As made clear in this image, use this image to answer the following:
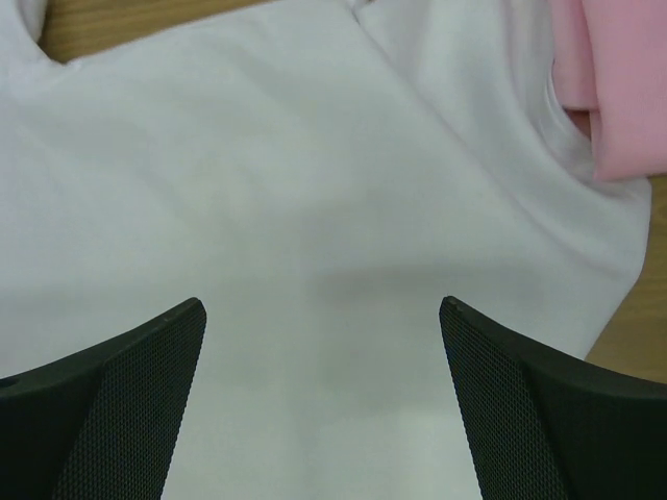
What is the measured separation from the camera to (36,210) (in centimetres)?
27.5

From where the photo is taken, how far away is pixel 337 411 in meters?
0.254

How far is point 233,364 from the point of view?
26.2cm

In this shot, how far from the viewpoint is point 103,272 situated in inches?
10.68

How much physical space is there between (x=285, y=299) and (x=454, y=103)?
15.2 cm

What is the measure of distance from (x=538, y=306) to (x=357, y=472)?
5.88 inches

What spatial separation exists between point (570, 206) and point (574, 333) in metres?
0.072

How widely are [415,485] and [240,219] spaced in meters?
0.197

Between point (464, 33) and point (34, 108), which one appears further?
point (34, 108)

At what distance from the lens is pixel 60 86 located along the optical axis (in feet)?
0.871

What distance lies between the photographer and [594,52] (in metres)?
0.176

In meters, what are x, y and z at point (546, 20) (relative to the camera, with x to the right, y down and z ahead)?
(0.110, -0.121, 0.211)

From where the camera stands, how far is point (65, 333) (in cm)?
28.0

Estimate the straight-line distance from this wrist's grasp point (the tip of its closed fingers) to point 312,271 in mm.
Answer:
101

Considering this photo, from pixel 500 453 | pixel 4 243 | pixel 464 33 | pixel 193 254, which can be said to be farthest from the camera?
pixel 4 243

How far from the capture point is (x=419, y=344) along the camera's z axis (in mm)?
243

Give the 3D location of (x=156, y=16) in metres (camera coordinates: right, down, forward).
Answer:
(-0.112, -0.147, 0.252)

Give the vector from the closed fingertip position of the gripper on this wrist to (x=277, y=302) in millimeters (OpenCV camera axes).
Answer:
(-30, 12, 105)

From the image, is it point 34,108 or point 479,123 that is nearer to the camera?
point 479,123

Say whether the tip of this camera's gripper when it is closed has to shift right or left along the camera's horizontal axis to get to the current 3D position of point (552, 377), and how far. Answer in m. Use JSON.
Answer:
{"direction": "right", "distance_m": 0.047}

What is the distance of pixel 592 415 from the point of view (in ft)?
0.199

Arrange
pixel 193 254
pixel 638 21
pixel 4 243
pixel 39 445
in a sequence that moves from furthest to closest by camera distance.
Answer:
1. pixel 4 243
2. pixel 193 254
3. pixel 638 21
4. pixel 39 445

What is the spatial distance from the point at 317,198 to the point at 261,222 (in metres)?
0.038

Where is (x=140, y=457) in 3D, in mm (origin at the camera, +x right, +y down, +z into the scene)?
(-49, 51, 101)

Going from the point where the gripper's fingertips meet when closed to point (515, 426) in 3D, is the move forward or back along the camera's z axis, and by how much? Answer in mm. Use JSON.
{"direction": "back", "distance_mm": 62}

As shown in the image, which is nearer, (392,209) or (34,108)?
(392,209)

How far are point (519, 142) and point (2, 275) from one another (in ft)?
1.147
